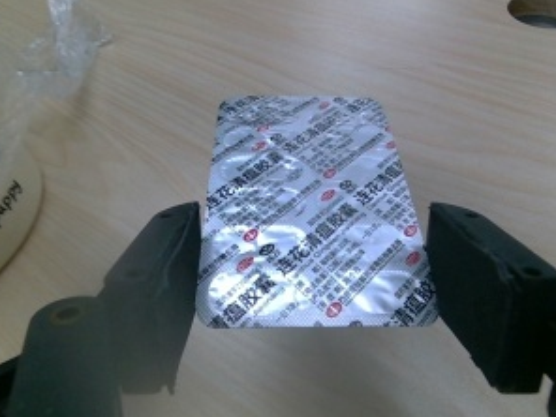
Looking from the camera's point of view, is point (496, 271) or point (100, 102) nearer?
point (496, 271)

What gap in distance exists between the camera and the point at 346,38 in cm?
28.2

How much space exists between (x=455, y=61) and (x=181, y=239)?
0.775ft

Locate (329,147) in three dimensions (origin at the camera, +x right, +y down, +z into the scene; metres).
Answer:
(0.014, -0.016, 0.110)

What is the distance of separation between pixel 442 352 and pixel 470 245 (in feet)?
0.303

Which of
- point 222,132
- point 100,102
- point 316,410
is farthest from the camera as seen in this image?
point 100,102

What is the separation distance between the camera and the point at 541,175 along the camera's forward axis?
194 millimetres

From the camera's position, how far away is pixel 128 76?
0.945 feet

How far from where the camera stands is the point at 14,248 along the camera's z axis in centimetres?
20.3

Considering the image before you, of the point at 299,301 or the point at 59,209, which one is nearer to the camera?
the point at 299,301

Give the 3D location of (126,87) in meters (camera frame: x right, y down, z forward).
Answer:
(-0.104, -0.083, 0.280)

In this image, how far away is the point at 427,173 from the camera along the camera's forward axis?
0.665ft

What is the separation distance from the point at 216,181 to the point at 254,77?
187mm

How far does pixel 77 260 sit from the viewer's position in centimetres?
19.8

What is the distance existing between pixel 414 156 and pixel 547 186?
0.203ft

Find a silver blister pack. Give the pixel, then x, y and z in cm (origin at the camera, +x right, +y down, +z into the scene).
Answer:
[308, 226], at (0.7, 0.4, 9.1)

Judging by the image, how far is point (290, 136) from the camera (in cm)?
11.2

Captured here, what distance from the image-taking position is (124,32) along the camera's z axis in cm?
32.5
